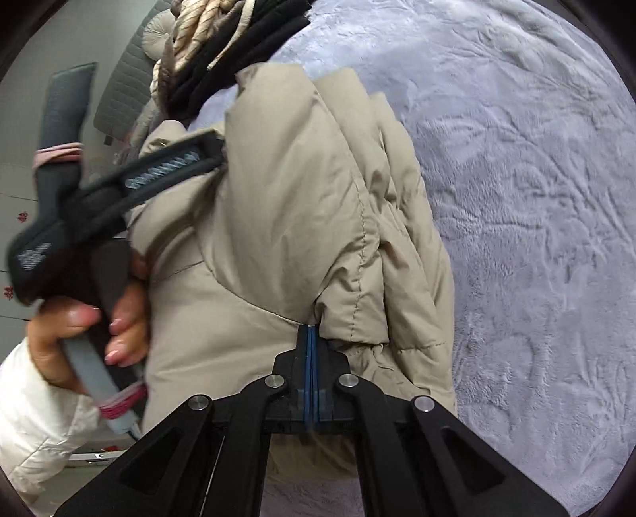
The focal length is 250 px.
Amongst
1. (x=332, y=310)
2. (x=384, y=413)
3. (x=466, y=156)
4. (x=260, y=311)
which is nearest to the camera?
(x=384, y=413)

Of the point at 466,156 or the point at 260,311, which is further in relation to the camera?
the point at 466,156

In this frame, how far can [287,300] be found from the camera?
11.5 centimetres

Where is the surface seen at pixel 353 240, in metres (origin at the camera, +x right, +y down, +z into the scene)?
(0.017, -0.014, 0.104)

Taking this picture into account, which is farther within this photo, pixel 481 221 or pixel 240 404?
pixel 481 221

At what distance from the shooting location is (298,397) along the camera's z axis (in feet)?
0.236

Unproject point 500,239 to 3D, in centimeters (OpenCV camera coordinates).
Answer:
(14.2, -2.6, 14.6)

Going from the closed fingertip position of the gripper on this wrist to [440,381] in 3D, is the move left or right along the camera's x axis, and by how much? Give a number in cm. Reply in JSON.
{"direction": "right", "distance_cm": 6.0}

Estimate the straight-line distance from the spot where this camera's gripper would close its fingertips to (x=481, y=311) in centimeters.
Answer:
13.0

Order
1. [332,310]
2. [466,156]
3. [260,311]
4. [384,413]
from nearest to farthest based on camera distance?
1. [384,413]
2. [332,310]
3. [260,311]
4. [466,156]

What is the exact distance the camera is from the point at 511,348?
135 mm

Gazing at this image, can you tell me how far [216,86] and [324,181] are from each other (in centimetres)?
50.5

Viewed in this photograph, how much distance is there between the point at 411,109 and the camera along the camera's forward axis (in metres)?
0.164

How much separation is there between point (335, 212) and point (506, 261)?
5.61 inches

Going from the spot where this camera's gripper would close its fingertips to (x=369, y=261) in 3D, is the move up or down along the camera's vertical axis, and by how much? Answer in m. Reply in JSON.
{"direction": "up", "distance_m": 0.042}

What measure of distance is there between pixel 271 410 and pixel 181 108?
67.0 cm

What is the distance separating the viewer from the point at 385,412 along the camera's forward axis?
0.060 meters

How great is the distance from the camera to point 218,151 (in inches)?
4.98

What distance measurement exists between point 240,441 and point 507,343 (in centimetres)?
18.7

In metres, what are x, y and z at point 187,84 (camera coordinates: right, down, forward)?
(-0.298, -0.450, 0.400)

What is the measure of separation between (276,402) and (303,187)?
0.087 meters

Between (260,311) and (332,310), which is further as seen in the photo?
(260,311)

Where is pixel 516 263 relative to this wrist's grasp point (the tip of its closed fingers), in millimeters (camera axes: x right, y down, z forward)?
(151, -44, 9)

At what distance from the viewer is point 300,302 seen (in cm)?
11.3

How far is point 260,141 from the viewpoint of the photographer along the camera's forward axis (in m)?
0.107

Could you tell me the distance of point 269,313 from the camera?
12.0 cm

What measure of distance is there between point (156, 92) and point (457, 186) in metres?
0.672
